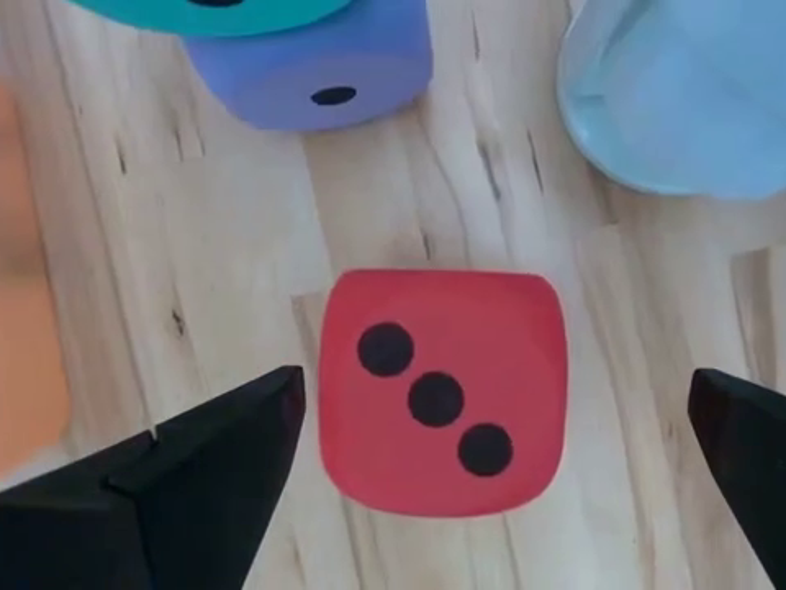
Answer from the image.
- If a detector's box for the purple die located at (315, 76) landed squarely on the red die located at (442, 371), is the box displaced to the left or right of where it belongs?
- Right
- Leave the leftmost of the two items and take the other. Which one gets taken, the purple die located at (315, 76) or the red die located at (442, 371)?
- The red die
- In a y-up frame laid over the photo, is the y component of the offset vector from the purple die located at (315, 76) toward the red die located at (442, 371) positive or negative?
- Negative
